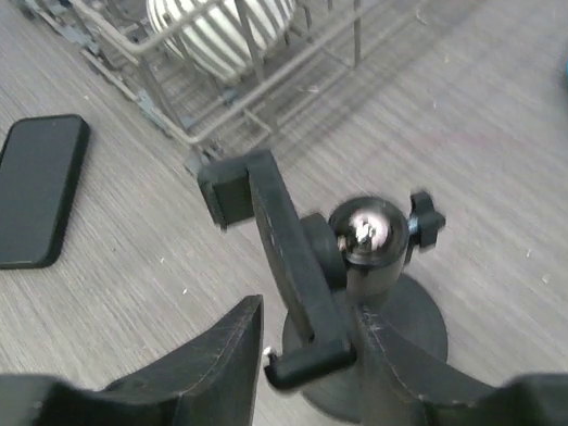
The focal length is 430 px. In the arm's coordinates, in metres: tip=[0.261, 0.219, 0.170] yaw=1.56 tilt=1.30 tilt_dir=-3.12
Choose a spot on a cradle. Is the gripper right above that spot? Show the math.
Cradle: pixel (286, 243)
Going straight down, the gripper lands at: (305, 311)
Error right in the image ≈ -0.002 m
Error up in the image ≈ 0.009 m
Image right, in the arm's axes = (cos(yaw), sin(yaw)) = (cos(1.56), sin(1.56)) = (0.011, 1.000)
Image up, in the arm's axes = (-sin(yaw), cos(yaw)) = (-1.000, 0.011)
Move = error right · image right + error up · image up = -0.002 · (0.011, 1.000) + 0.009 · (-1.000, 0.011) = (-0.009, -0.002) m
Target = tip + move = (0.261, 0.219) + (-0.009, -0.002) = (0.252, 0.217) m
Distance to move = √((-0.009)² + (-0.002)²) = 0.009 m
Lined up (within 0.02 m)? 0.009 < 0.02, so yes
